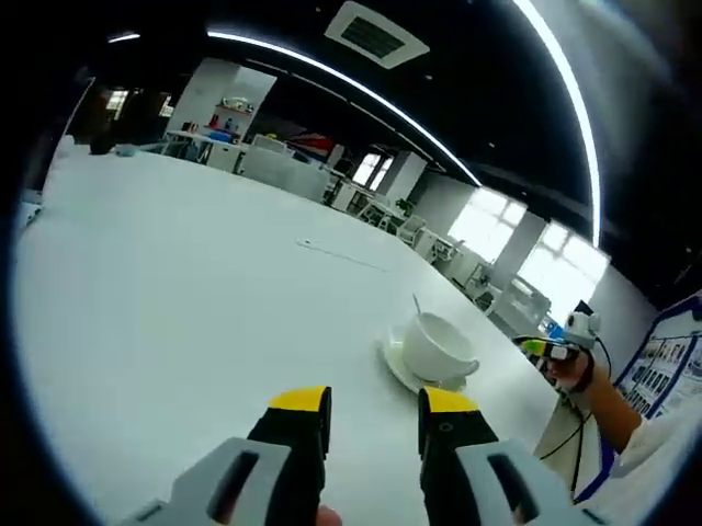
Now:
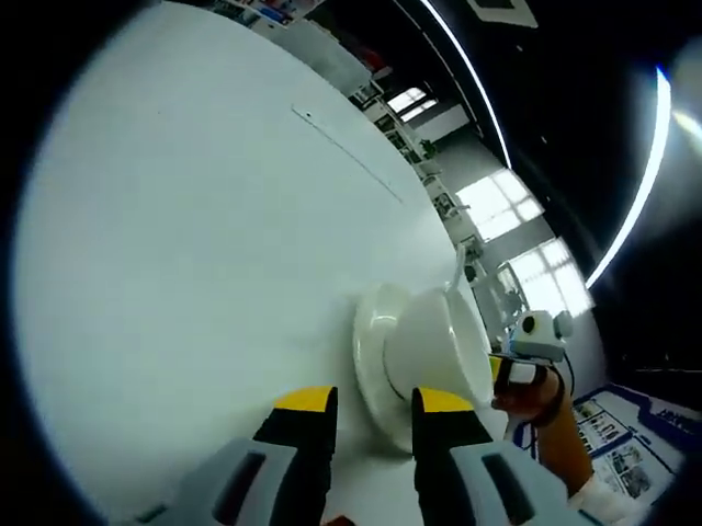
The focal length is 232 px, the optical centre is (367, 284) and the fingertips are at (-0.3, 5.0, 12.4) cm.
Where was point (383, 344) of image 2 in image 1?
[401, 355]
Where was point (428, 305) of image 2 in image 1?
[413, 326]
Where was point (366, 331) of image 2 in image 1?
[390, 351]
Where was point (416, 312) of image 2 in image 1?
[409, 333]
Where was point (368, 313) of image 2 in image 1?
[388, 343]
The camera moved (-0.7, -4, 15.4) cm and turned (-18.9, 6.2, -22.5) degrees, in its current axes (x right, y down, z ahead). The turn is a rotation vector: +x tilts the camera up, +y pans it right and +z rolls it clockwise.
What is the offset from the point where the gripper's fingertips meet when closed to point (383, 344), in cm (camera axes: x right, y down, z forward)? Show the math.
In image 1: (401, 355)
Lens distortion: too large to triangulate
Depth: about 18.1 cm
Right of the camera = (x - centre x) * depth / focal length = (383 - 367) * 18.1 / 232 = 1.2 cm
Down from the camera = (y - centre y) * depth / focal length = (344 - 284) * 18.1 / 232 = 4.7 cm
From the fingertips = (right, down, depth) - fingertips = (1.2, 4.7, 18.1) - (-0.3, 5.0, 12.4) = (1.5, -0.3, 5.7) cm
Would the fingertips close on that exact spot? no
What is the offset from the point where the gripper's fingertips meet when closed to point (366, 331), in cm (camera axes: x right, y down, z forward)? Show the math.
In image 1: (390, 351)
Lens distortion: too large to triangulate
Depth: about 17.4 cm
Right of the camera = (x - centre x) * depth / focal length = (366 - 367) * 17.4 / 232 = -0.1 cm
Down from the camera = (y - centre y) * depth / focal length = (331 - 284) * 17.4 / 232 = 3.5 cm
From the fingertips = (right, down, depth) - fingertips = (-0.1, 3.5, 17.4) - (-0.3, 5.0, 12.4) = (0.2, -1.5, 5.0) cm
Would the fingertips close on that exact spot? no
